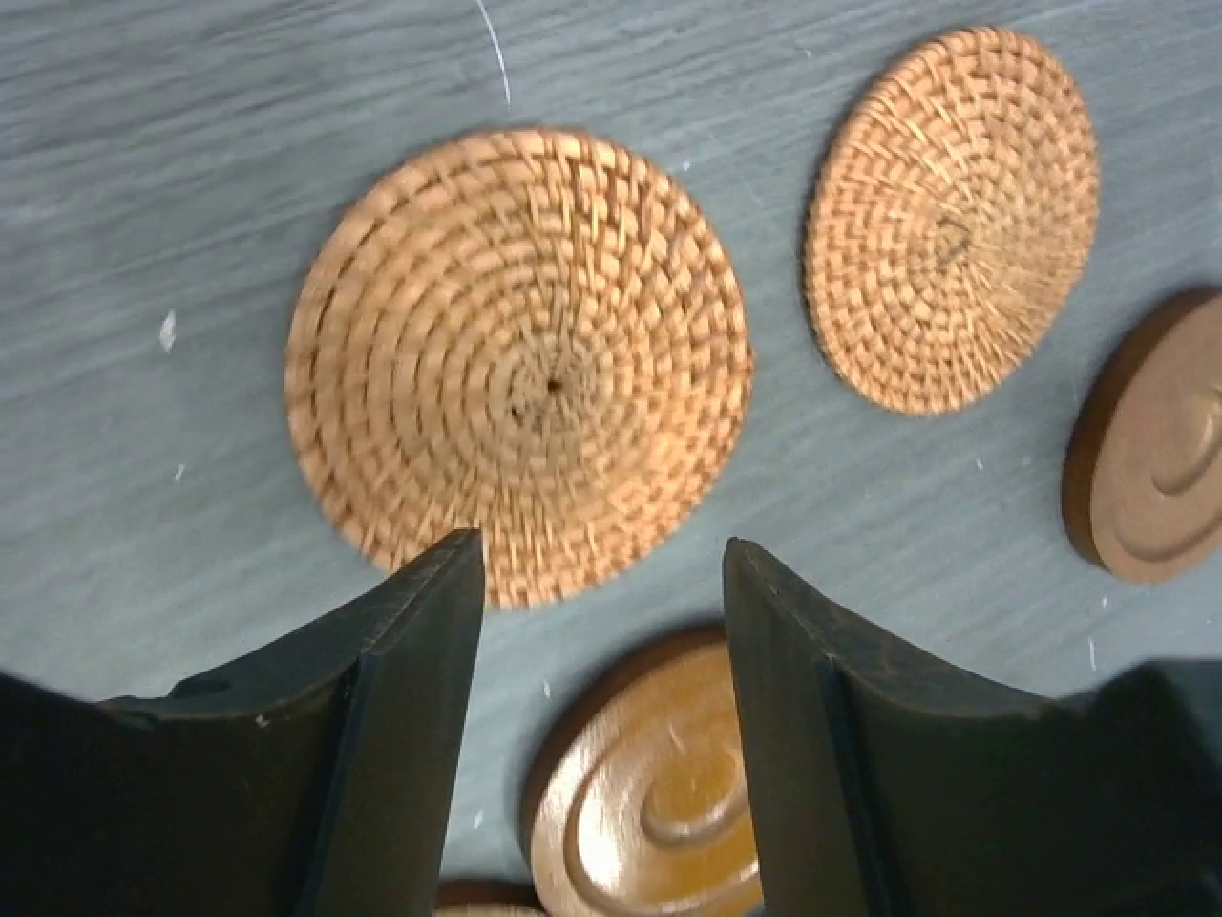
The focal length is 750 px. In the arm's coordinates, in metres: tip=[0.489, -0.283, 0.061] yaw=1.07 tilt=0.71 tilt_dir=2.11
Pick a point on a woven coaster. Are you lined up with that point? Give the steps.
Woven coaster: at (520, 358)
Going straight down, the gripper lands at: (551, 501)
Offset right in the picture ≈ -0.007 m
Offset up in the picture ≈ 0.034 m
Picture right, in the arm's axes = (cos(yaw), sin(yaw)) = (cos(1.07), sin(1.07)) = (0.480, 0.877)
Picture up, in the arm's axes = (-sin(yaw), cos(yaw)) = (-0.877, 0.480)
Move = offset right × picture right + offset up × picture up = -0.007 × (0.480, 0.877) + 0.034 × (-0.877, 0.480) = (-0.033, 0.010) m
Target = tip + move = (0.489, -0.283) + (-0.033, 0.010) = (0.456, -0.273) m
Distance to move = √((-0.033)² + 0.010²) = 0.034 m
Lined up (within 0.02 m)? 0.034 ≥ 0.02, so no
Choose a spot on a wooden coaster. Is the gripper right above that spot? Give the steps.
Wooden coaster: at (1142, 463)
Going straight down, the gripper lands at: (551, 501)
Offset right in the picture ≈ 0.216 m
Offset up in the picture ≈ -0.014 m, after correcting for the viewing angle (in raw pixels, the point is above the landing spot)
Picture right, in the arm's axes = (cos(yaw), sin(yaw)) = (cos(1.07), sin(1.07)) = (0.480, 0.877)
Picture up, in the arm's axes = (-sin(yaw), cos(yaw)) = (-0.877, 0.480)
Move = offset right × picture right + offset up × picture up = 0.216 × (0.480, 0.877) + (-0.014) × (-0.877, 0.480) = (0.116, 0.183) m
Target = tip + move = (0.489, -0.283) + (0.116, 0.183) = (0.605, -0.100) m
Distance to move = √(0.116² + 0.183²) = 0.217 m
Lined up (within 0.02 m)? 0.217 ≥ 0.02, so no
